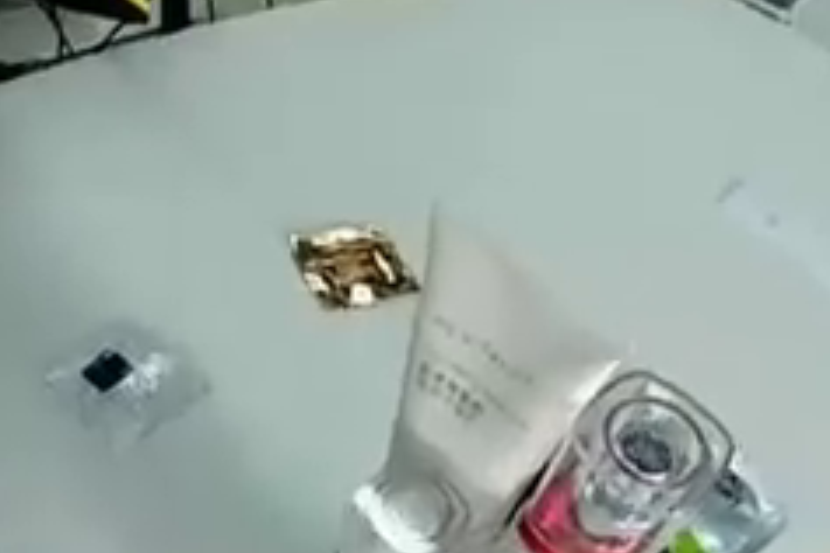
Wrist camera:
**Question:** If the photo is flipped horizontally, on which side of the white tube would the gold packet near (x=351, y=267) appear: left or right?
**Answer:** right

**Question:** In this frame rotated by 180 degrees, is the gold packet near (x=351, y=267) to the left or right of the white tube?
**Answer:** right

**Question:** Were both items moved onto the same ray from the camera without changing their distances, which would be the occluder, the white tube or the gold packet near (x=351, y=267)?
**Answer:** the white tube

